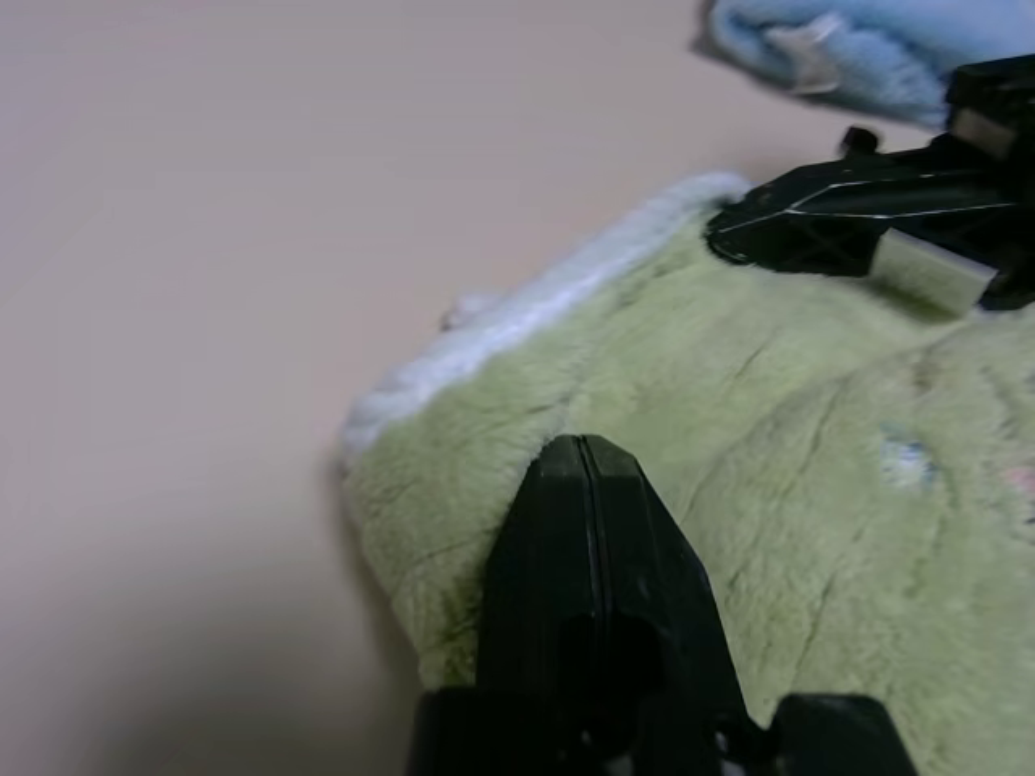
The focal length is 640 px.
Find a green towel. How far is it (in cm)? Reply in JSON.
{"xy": [832, 435], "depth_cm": 15.9}
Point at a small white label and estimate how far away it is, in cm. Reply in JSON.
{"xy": [911, 265], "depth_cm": 17.2}
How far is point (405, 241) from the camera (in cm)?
19.7
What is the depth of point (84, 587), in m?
0.12
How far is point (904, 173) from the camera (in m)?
0.18
